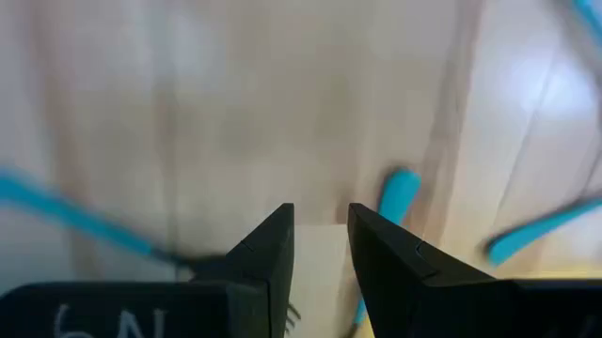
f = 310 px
What is the depth value of the surface at <535, 67>? Answer in a sentence.
Measured from the camera, the surface at <535, 67> is 5.8 in away.
For this image, determine the depth of the surface at <197, 99>. Answer in a sentence.
The surface at <197, 99> has a depth from the camera of 4.9 in.
Estimate, in the real 3D scene, the distance from the surface at <445, 36> to the surface at <53, 216>. Answer in a sentence.
The distance of the surface at <445, 36> from the surface at <53, 216> is about 7.4 in.
How far would I have to move to get from the surface at <535, 67> to the surface at <108, 191> in a straight line? Answer in a sentence.
Measured in 3D, the distance from the surface at <535, 67> to the surface at <108, 191> is 8.1 in.
is the camera less than 12 in away from the surface at <264, 94>
Return a boolean.
True
distance camera the surface at <49, 207>
Answer in a sentence.
The surface at <49, 207> is at a depth of 5.1 in.
depth of the surface at <108, 191>
Answer in a sentence.
The z-distance from the camera to the surface at <108, 191> is 5.1 in.
Give me the range from the camera to the surface at <53, 216>. Answer in a sentence.
From the look of it, the surface at <53, 216> is 5.1 in from the camera.
